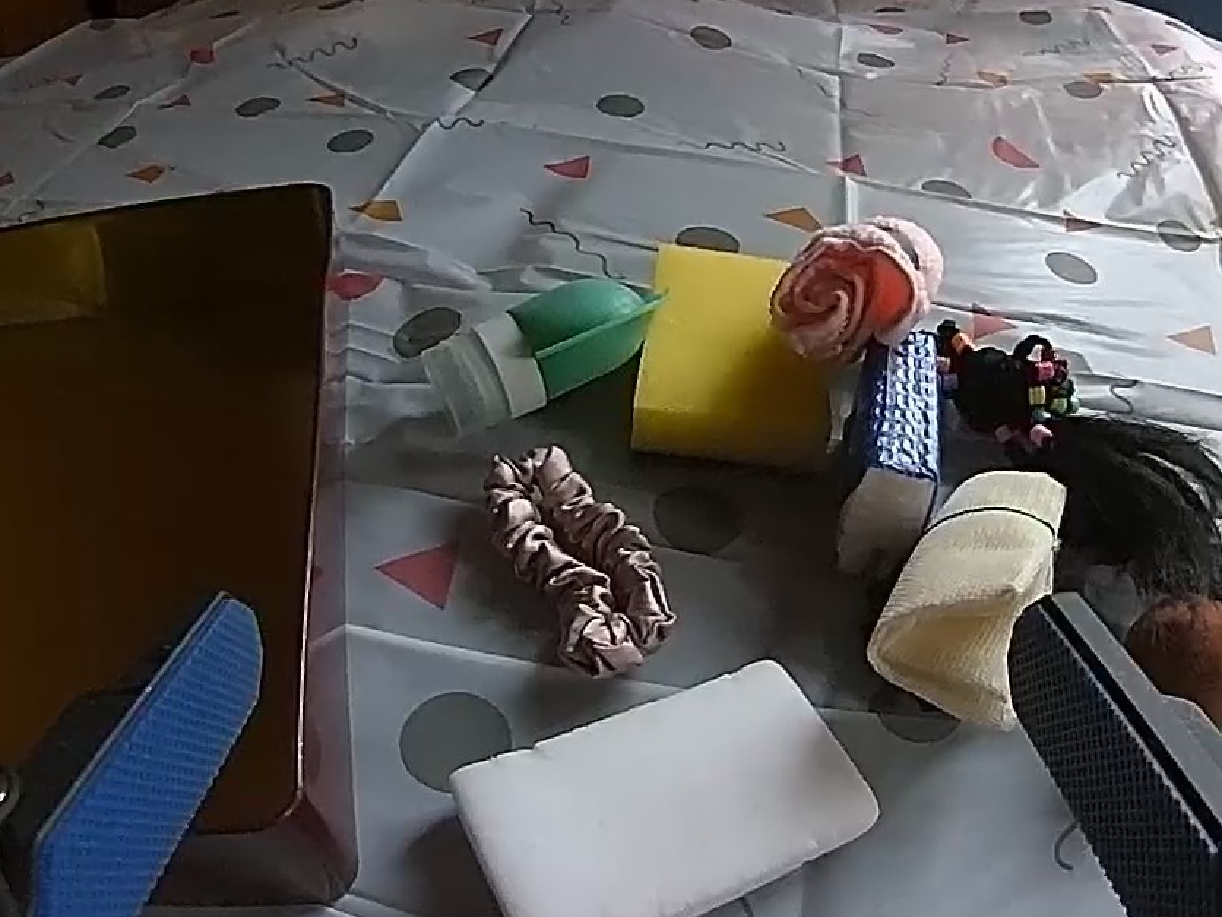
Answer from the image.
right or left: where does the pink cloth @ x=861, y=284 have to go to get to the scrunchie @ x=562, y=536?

left

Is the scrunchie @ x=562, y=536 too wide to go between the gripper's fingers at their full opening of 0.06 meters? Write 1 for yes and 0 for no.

0

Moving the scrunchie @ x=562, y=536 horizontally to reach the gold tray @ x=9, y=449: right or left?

left

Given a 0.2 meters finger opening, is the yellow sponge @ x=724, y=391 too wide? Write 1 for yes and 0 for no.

0

